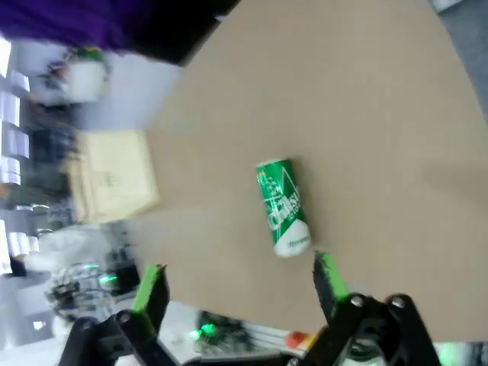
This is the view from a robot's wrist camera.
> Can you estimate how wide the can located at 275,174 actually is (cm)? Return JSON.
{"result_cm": 5.1}
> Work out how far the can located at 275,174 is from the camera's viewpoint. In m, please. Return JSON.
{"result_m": 0.381}
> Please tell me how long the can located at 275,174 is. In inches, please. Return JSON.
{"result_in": 5.4}
